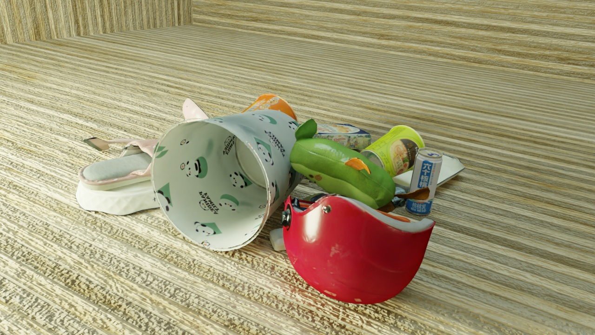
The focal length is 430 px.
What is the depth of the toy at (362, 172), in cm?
74.5
